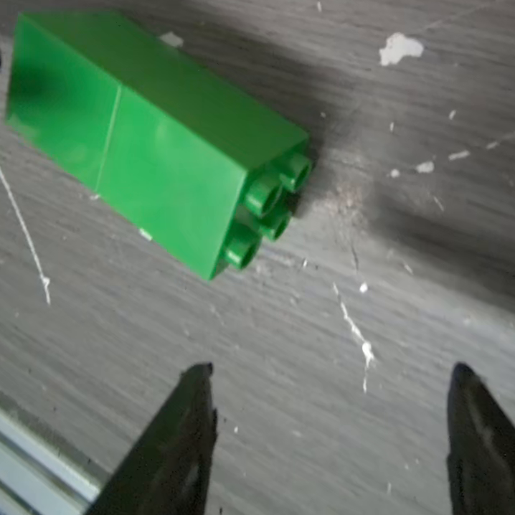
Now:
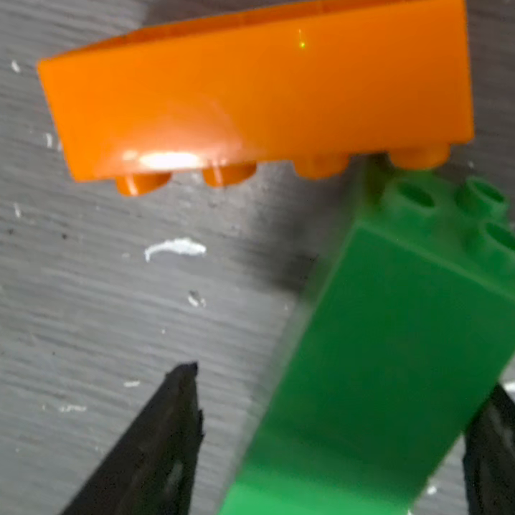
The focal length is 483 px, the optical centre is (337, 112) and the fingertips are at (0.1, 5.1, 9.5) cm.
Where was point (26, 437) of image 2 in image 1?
[70, 225]
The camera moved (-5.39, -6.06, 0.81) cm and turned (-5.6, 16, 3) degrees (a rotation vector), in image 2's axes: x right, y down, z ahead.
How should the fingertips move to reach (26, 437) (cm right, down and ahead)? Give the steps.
In image 1: (70, 225)
Lens distortion: small
Corrected for the turn = (70, 225) rotated by (5.6, -16, -3) degrees = (-128, 216)
Disparity in y = 216 - 437 = -221 px
Pixels from centre = 216 - 112 = 104 px
Depth = (focal length * move down - pixels from centre * move ahead) / disparity = (483 * (-6.06) - 104 * 0.81) / (-221) = (-2926.98 - 84.24) / (-221) = -3011.22 / (-221) = 13.6 cm
Right of the camera: about -8.7 cm
Down from the camera: about 8.6 cm
Offset = (right, down, depth) - fingertips = (-8.7, 8.6, 13.6) - (0.1, 5.1, 9.5) = (-8.8, 3.5, 4.1) cm
Would the fingertips close on that exact spot? no
